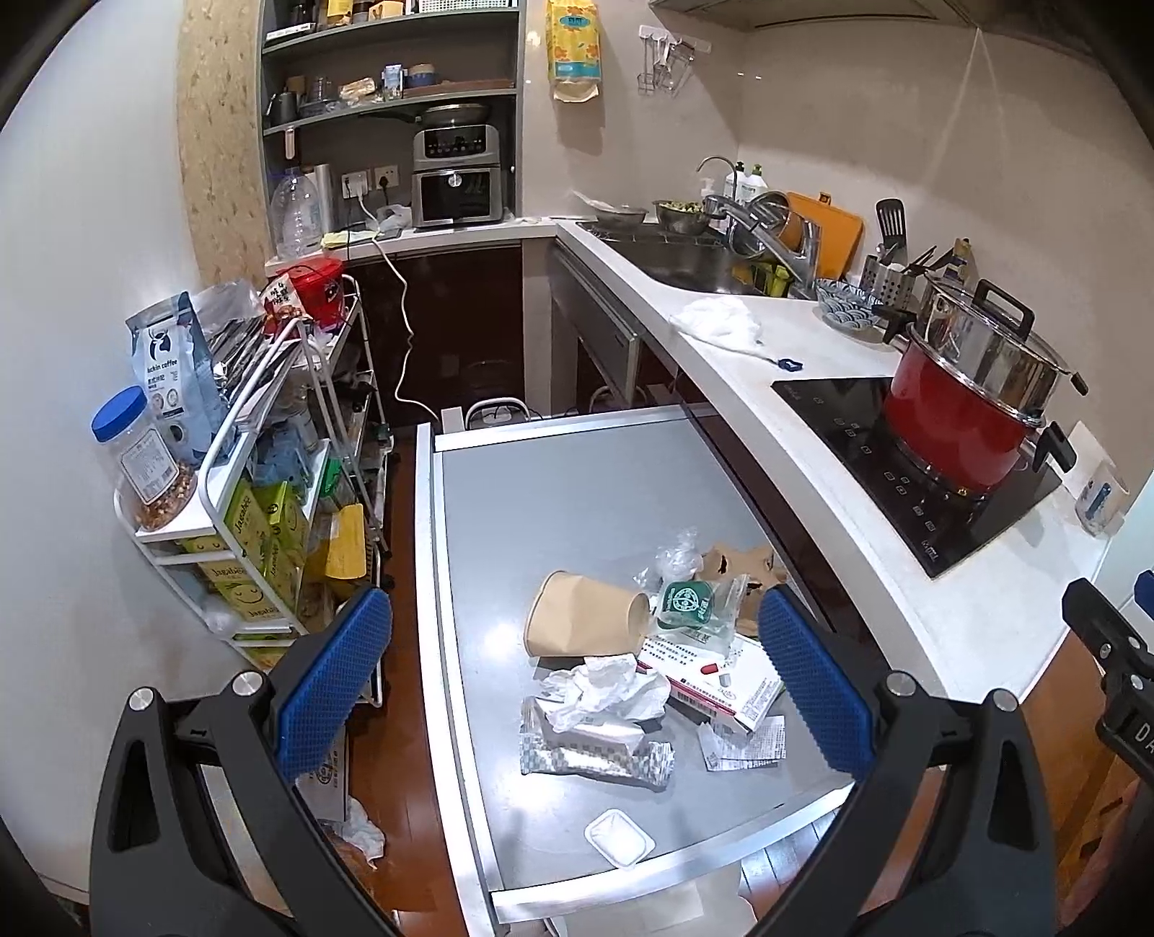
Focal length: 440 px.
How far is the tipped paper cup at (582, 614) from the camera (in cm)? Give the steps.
True size ≈ 9.9 cm
Endpoints: (529, 614), (650, 614)
Size in the image = 650 - 529 = 121 px
Depth = focal length · true size / size in the image = 440 · 9.9 / 121 = 36.0 cm
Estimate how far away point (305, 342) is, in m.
0.743
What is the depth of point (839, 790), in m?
0.247
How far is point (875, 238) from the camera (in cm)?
75.3
